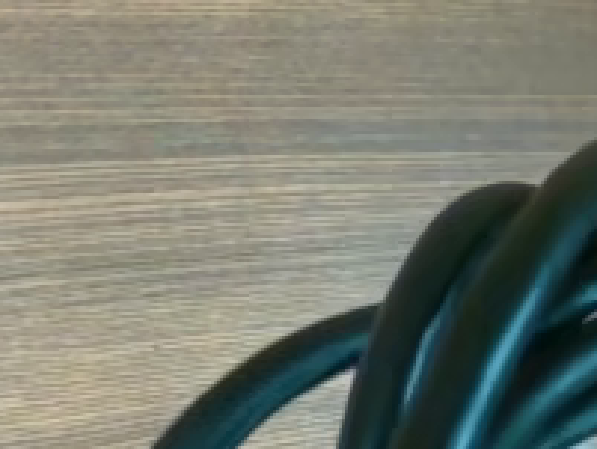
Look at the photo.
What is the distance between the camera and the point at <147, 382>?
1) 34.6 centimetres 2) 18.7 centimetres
1)
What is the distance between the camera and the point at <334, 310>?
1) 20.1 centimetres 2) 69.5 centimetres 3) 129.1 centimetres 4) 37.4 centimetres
4)
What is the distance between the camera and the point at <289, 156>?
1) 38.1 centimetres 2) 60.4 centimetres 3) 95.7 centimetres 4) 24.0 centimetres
1)
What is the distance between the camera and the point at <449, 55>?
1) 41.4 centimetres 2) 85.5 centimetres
1)
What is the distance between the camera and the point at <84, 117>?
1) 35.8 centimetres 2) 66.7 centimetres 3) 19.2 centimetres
1)
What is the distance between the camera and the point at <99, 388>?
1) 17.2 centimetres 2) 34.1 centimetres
2)
